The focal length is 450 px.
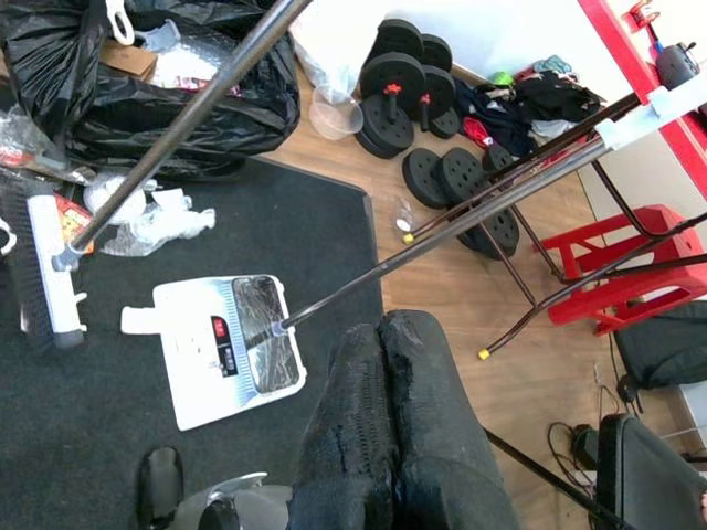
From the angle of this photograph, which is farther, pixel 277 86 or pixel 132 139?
pixel 277 86

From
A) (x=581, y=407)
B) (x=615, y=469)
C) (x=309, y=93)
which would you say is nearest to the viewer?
(x=615, y=469)

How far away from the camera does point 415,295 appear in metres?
1.190

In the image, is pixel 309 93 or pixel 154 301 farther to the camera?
pixel 309 93

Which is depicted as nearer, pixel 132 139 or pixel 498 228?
pixel 132 139

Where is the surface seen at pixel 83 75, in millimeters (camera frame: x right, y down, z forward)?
(-403, -270, 644)

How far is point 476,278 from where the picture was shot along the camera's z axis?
1.378 meters

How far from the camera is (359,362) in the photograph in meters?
0.078

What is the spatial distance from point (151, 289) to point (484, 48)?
1.381 meters

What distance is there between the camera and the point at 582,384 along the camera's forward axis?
5.034 feet

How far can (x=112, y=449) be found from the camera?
670 mm

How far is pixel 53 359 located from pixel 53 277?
12.5 cm

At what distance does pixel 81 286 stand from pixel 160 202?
0.671ft

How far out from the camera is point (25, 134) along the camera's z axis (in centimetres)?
71.3

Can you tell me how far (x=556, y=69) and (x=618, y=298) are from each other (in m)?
0.883

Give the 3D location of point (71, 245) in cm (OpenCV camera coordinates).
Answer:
(-36.9, -2.0, 56.3)

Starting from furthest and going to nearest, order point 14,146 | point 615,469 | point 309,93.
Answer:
point 309,93 → point 615,469 → point 14,146

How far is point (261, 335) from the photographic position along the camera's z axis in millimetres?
801

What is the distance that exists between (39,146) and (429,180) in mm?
962

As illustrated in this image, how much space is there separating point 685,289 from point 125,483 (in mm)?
1604

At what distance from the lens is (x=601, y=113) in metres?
0.998

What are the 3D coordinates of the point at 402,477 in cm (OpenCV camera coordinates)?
(0.6, 3.2, 6.5)

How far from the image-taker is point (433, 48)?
1.374 metres
